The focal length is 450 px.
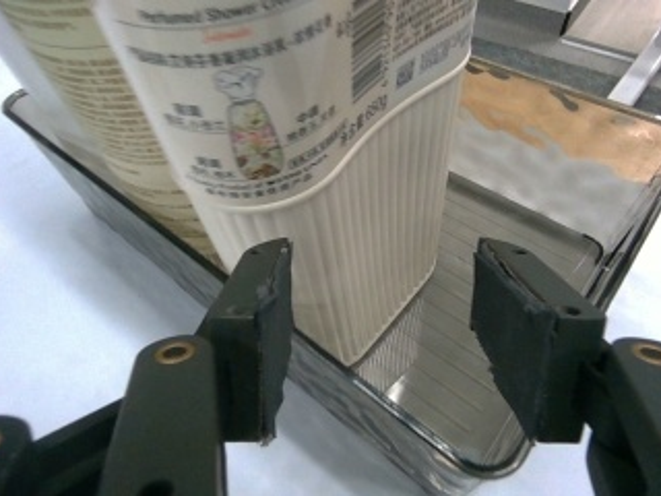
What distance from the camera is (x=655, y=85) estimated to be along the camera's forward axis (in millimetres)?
1222

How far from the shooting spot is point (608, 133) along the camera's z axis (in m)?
0.183

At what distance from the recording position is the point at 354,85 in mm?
99

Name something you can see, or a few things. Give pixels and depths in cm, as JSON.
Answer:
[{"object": "cream bottle", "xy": [321, 133], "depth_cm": 9.7}]

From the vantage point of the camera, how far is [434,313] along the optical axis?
0.213m

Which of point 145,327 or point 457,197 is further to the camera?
point 457,197

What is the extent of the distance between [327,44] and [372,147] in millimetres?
39

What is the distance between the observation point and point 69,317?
0.768ft

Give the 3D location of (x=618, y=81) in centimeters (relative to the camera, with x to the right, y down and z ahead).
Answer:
(83.0, -47.9, 125.6)

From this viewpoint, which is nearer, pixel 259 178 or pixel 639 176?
pixel 259 178

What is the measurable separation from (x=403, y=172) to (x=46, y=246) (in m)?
0.225

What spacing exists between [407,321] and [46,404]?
0.171 m

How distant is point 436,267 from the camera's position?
227 millimetres

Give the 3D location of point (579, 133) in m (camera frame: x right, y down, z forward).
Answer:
(0.109, -0.050, 0.192)

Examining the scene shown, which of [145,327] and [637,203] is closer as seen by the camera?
[637,203]

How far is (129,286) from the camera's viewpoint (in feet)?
0.792

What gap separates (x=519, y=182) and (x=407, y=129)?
130mm

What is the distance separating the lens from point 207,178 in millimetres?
98
